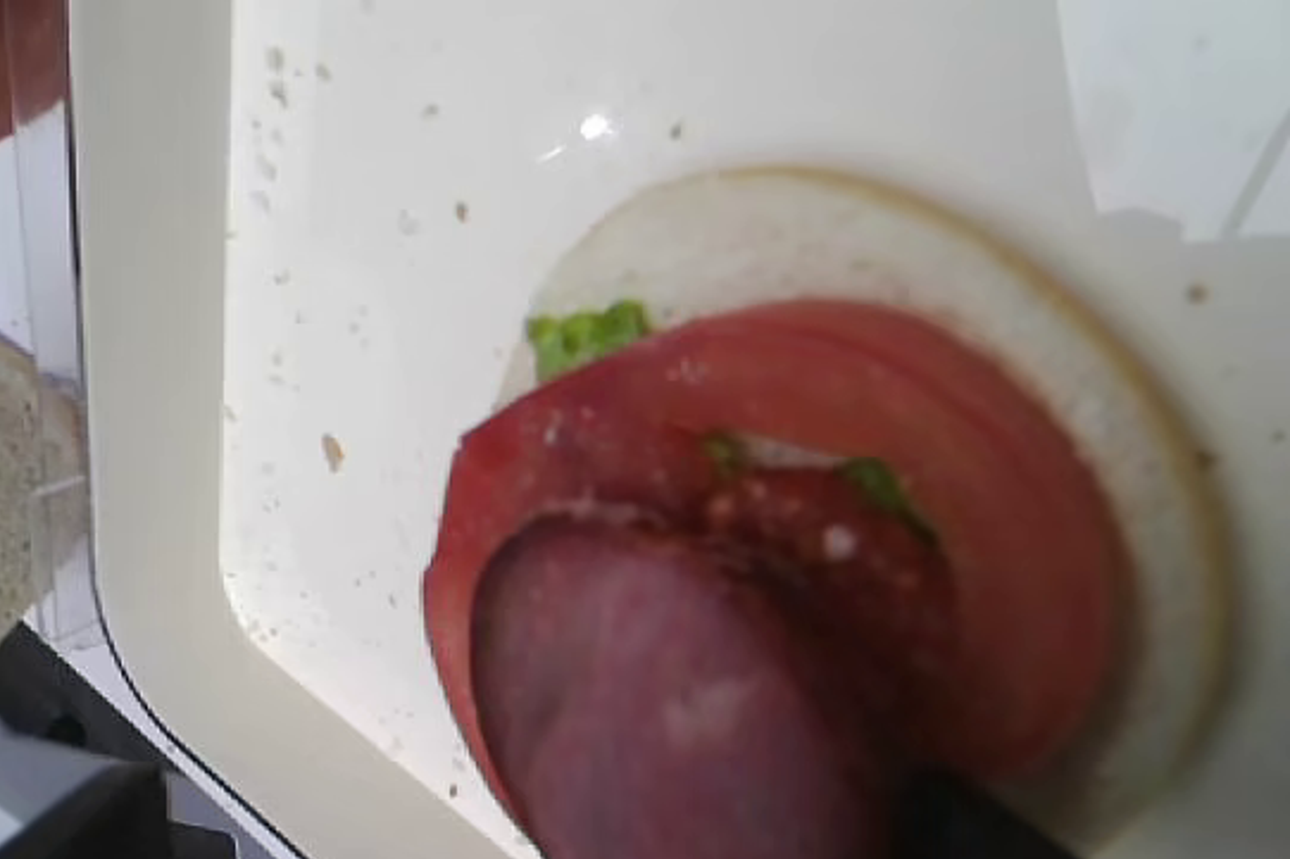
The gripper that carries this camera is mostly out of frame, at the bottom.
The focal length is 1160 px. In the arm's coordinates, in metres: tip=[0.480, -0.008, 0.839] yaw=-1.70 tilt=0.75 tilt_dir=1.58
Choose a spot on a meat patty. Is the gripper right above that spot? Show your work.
Meat patty: pixel (684, 762)
Spot straight below the gripper: (594, 810)
Offset right in the image ≈ 0.010 m
Offset up in the image ≈ 0.010 m
Image right, in the arm's axes = (cos(yaw), sin(yaw)) = (cos(-1.70), sin(-1.70)) = (-0.129, -0.992)
Image up, in the arm's axes = (-sin(yaw), cos(yaw)) = (0.992, -0.129)
Move = offset right × image right + offset up × image up = 0.010 × (-0.129, -0.992) + 0.010 × (0.992, -0.129) = (0.009, -0.011) m
Goal = tip + move = (0.480, -0.008) + (0.009, -0.011) = (0.489, -0.019) m
Distance to move = √(0.009² + (-0.011)²) = 0.014 m
Lined up (within 0.02 m)? 0.014 < 0.02, so yes
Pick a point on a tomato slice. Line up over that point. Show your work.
Tomato slice: pixel (1029, 488)
Spot straight below the gripper: (594, 810)
Offset right in the image ≈ 0.028 m
Offset up in the image ≈ 0.038 m
Image right, in the arm's axes = (cos(yaw), sin(yaw)) = (cos(-1.70), sin(-1.70)) = (-0.129, -0.992)
Image up, in the arm's axes = (-sin(yaw), cos(yaw)) = (0.992, -0.129)
Move = offset right × image right + offset up × image up = 0.028 × (-0.129, -0.992) + 0.038 × (0.992, -0.129) = (0.034, -0.033) m
Goal = tip + move = (0.480, -0.008) + (0.034, -0.033) = (0.514, -0.041) m
Distance to move = √(0.034² + (-0.033)²) = 0.047 m
Lined up to begin with (within 0.02 m)? 0.047 ≥ 0.02, so no
